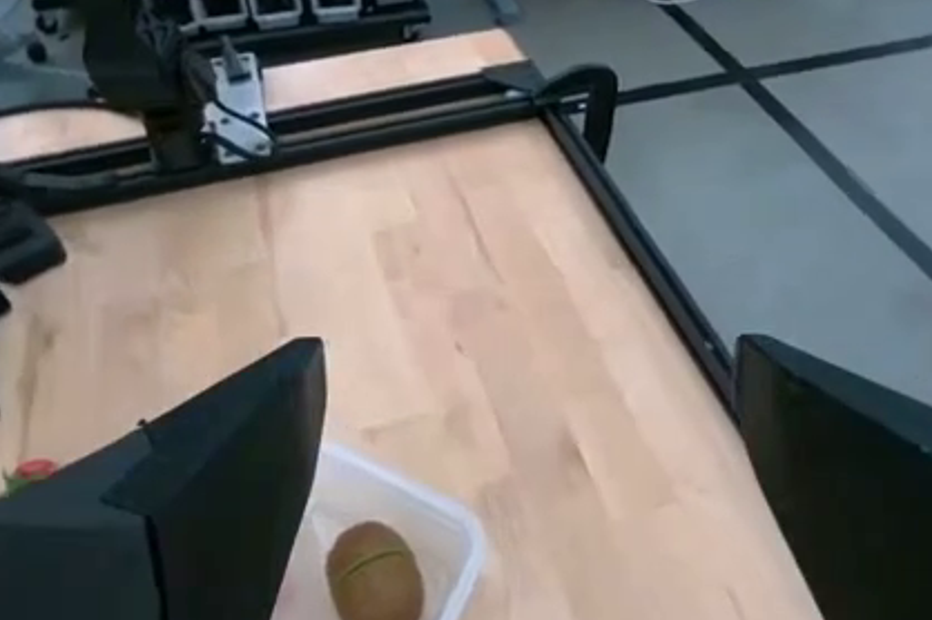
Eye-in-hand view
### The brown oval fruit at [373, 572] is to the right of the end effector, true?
No

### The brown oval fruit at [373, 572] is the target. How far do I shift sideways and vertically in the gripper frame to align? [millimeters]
58 mm left, 260 mm down

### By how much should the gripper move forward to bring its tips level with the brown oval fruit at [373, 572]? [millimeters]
218 mm

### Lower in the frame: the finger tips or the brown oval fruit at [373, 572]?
The brown oval fruit at [373, 572]

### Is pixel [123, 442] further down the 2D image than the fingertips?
Yes

